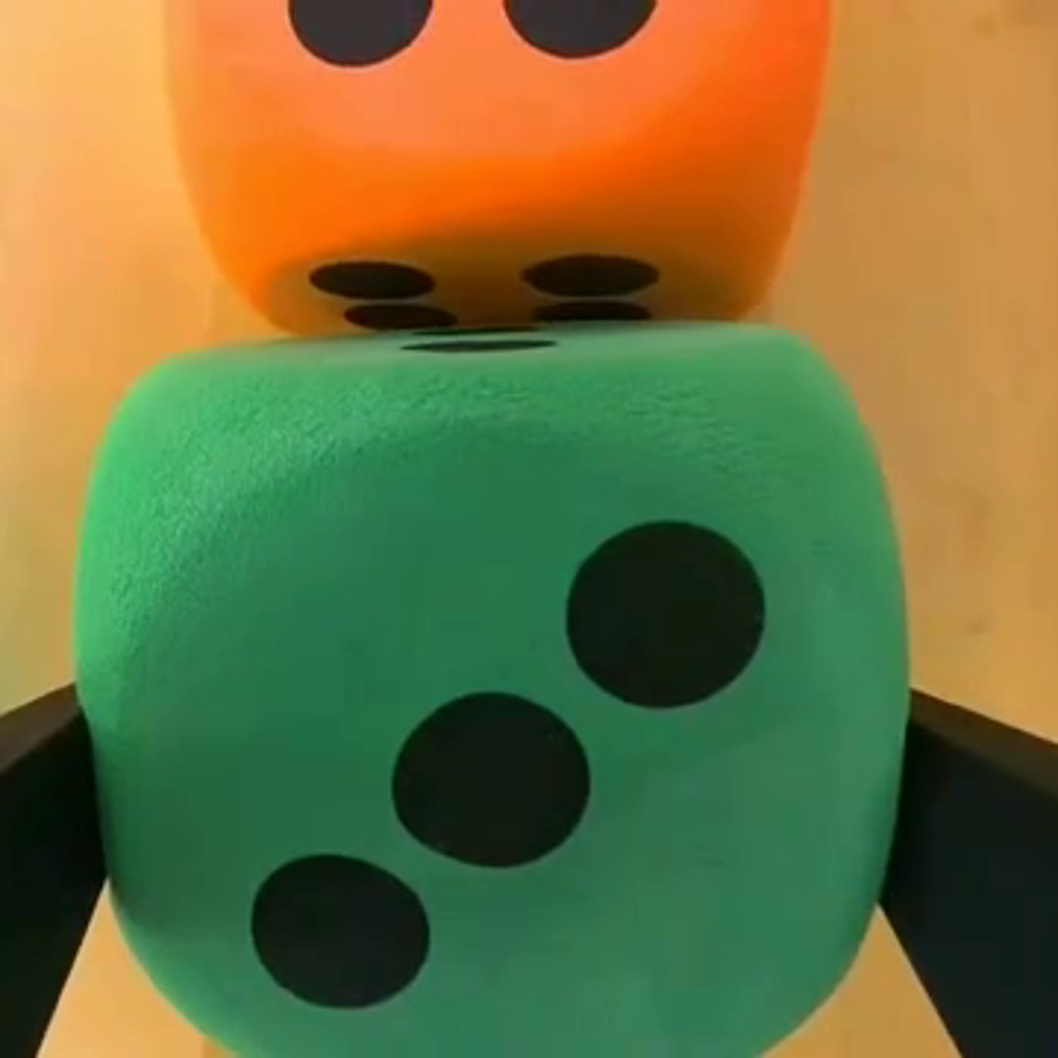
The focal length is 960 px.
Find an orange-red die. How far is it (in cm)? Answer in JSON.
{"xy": [477, 163], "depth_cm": 10.4}
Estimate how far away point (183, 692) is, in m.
0.08
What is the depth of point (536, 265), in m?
0.11
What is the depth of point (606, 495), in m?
0.08
